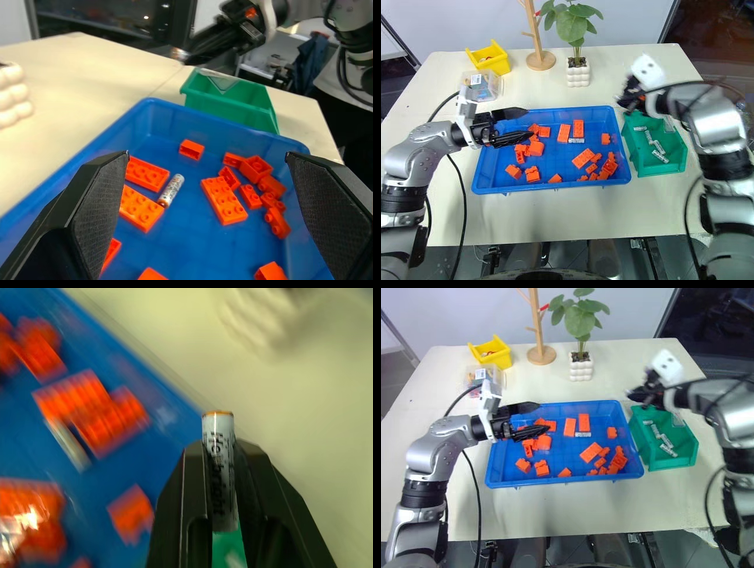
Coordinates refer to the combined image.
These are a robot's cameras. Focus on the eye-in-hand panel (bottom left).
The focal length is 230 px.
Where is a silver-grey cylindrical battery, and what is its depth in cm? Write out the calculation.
Position in the image: (218, 469)
Opposite edges: (217, 411), (222, 532)
Size in the image = sqrt((222 - 217)**2 + (532 - 411)**2) = 121 px
Real size ~ 4.6 cm
Depth = focal length * real size / size in the image = 230 * 4.6 / 121 = 8.7 cm
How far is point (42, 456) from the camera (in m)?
0.202
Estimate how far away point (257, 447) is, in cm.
7.9
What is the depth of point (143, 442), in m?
0.223
